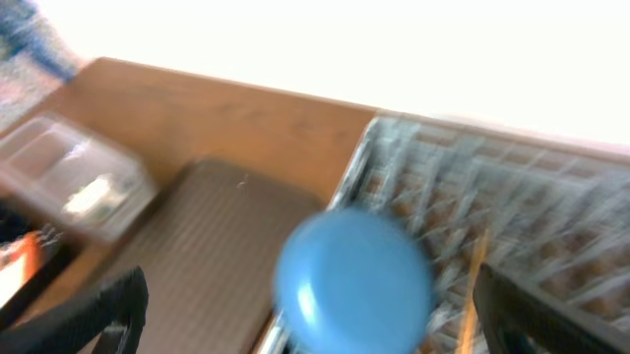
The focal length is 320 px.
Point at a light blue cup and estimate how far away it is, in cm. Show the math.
Position in the image: (352, 285)
Edges: (275, 280), (431, 280)
Span in the image = 431 - 275 = 156 px
Physical span ~ 18.4 cm
Distance from the camera = focal length * physical span / span in the image = 320 * 18.4 / 156 = 37.7 cm
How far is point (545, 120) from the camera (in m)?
0.54
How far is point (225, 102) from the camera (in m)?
0.75
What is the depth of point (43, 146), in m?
0.68
